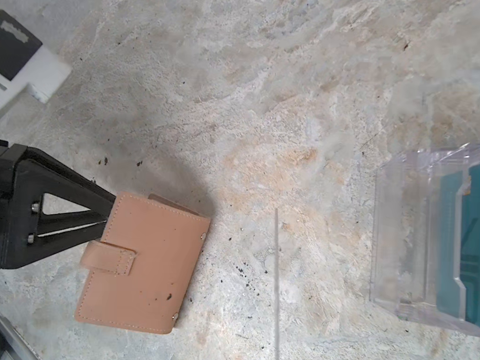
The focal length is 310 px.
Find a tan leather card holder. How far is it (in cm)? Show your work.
Position in the image: (142, 261)
Opposite edges: (86, 247), (189, 284)
Size in the image = sqrt((189 - 86)^2 + (284 - 247)^2) = 109 px
True size: about 9.1 cm
Depth = focal length * true size / size in the image = 310 * 9.1 / 109 = 25.9 cm
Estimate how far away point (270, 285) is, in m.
0.277
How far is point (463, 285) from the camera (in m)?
0.183
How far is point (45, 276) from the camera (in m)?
0.361
